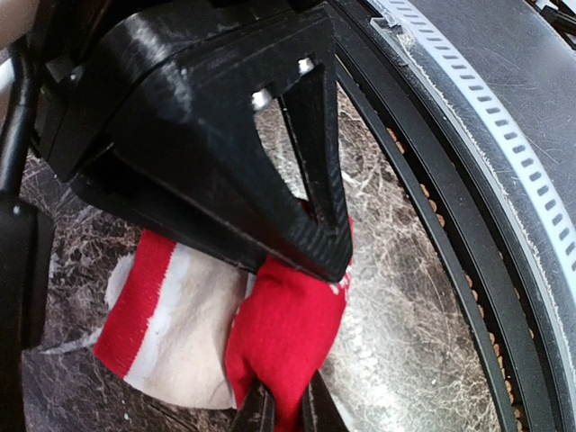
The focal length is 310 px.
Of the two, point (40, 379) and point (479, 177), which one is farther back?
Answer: Point (479, 177) is farther.
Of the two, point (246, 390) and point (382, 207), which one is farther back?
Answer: Point (382, 207) is farther.
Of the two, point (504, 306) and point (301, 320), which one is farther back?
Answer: Point (504, 306) is farther.
